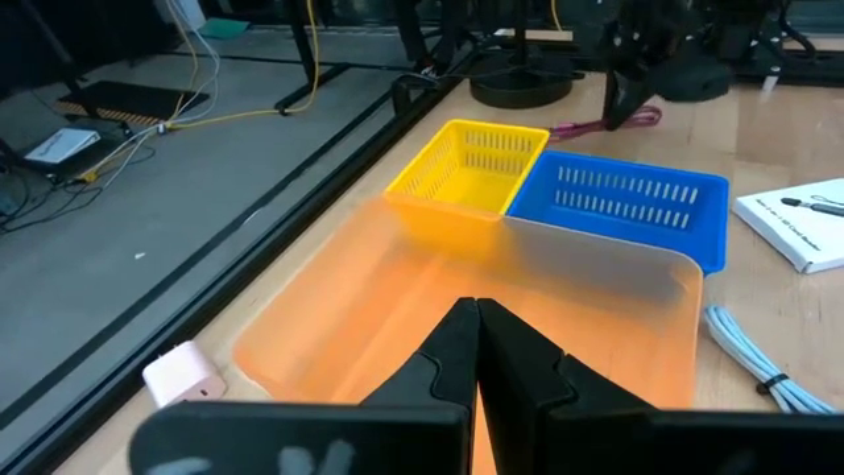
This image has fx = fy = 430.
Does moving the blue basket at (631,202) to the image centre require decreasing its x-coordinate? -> yes
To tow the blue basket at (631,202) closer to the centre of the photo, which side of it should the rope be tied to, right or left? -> left
